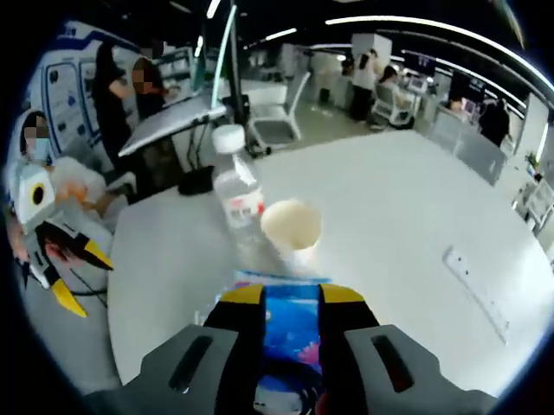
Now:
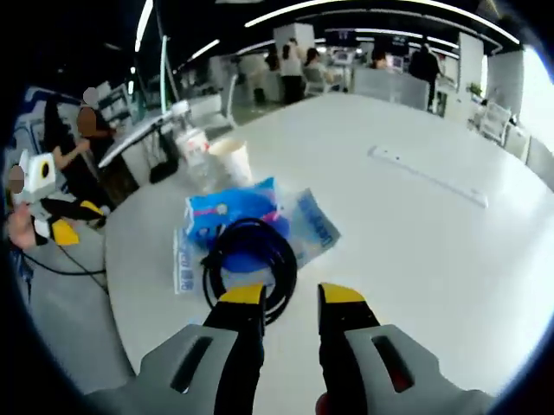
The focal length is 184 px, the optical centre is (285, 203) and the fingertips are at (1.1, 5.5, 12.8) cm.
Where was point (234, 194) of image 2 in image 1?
[282, 307]
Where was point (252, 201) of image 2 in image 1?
[301, 322]
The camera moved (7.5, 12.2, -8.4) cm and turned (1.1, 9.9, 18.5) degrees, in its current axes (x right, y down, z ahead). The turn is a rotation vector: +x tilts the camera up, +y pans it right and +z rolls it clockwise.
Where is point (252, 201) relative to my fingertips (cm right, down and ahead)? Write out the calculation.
Match in image 1: (301, 322)
Lens distortion: too large to triangulate
Estimated depth ~ 24.8 cm
Right of the camera = (x - centre x) * depth / focal length = (252 - 285) * 24.8 / 184 = -4.4 cm
Down from the camera = (y - centre y) * depth / focal length = (201 - 203) * 24.8 / 184 = -0.3 cm
From the fingertips = (right, down, depth) - fingertips = (-4.4, -0.3, 24.8) - (1.1, 5.5, 12.8) = (-5.5, -5.8, 12.0) cm
If I closed now, would that point be between the fingertips? no
